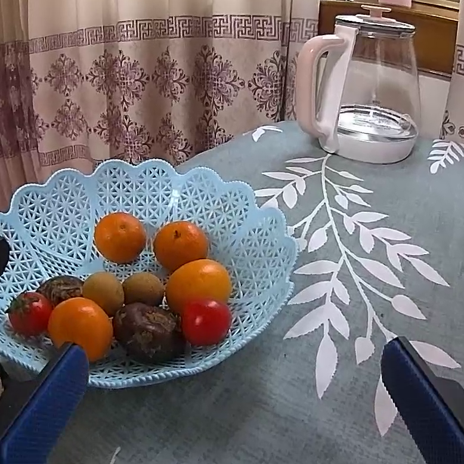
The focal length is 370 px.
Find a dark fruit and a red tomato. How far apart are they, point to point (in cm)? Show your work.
Dark fruit: pixel (149, 335), depth: about 19.0 cm
Red tomato: pixel (206, 319), depth: about 19.6 cm
Offset across the image: about 3.2 cm
Depth offset = 19.6 - 19.0 = 0.6 cm
Distance = sqrt(offset across the image^2 + depth offset^2) = sqrt(3.2^2 + 0.6^2) = 3.3 cm
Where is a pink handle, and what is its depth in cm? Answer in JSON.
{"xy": [305, 84], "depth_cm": 40.7}
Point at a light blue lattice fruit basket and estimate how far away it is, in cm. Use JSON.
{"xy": [47, 225], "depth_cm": 26.5}
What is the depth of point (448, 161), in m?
0.46
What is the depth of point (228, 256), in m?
0.28
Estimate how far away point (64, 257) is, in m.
0.27
